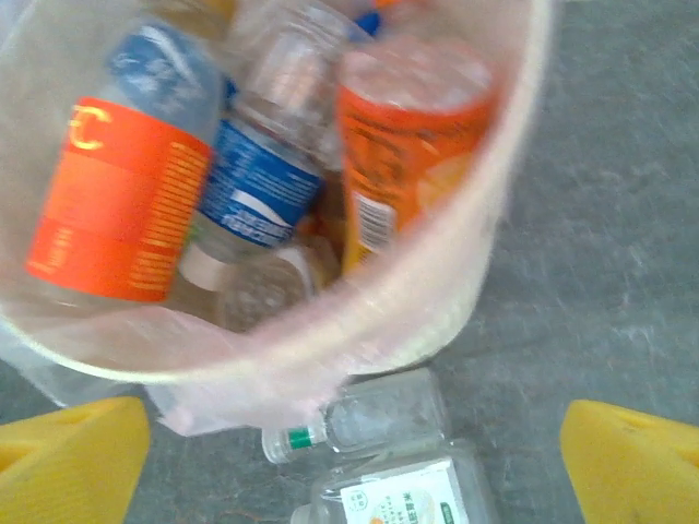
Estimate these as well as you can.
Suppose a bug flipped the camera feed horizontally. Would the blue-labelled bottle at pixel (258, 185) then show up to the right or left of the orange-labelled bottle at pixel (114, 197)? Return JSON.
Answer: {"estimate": "left"}
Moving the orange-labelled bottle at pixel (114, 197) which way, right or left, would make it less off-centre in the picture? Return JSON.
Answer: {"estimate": "right"}
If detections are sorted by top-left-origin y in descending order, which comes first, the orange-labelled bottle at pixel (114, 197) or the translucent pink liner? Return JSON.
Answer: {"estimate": "the translucent pink liner"}
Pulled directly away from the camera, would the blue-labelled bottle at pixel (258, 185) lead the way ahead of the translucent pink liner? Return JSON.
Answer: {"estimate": "yes"}
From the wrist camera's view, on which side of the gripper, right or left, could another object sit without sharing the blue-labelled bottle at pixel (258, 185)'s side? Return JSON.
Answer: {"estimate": "right"}
